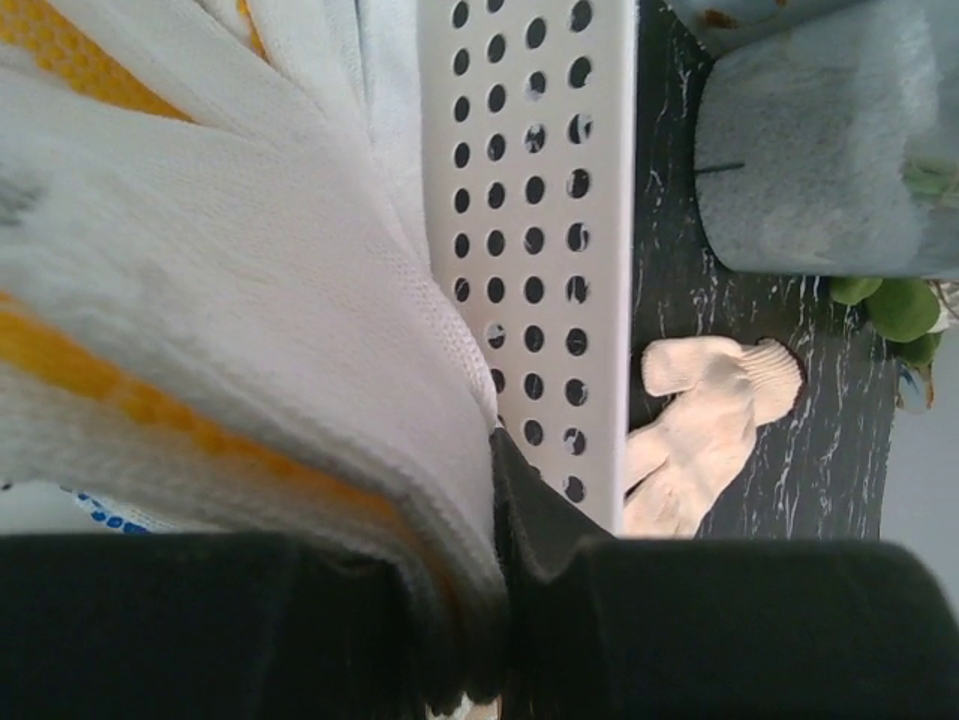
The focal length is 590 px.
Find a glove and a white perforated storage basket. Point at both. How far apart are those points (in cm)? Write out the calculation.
Glove: pixel (684, 458), depth ≈ 35.9 cm
White perforated storage basket: pixel (528, 78), depth ≈ 17.0 cm
Offset across the image ≈ 18.1 cm
Depth offset = 35.9 - 17.0 = 18.9 cm
Total distance = √(offset across the image² + depth offset²) = √(18.1² + 18.9²) = 26.2 cm
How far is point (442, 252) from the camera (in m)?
0.205
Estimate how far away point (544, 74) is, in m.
0.166
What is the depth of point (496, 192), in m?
0.185
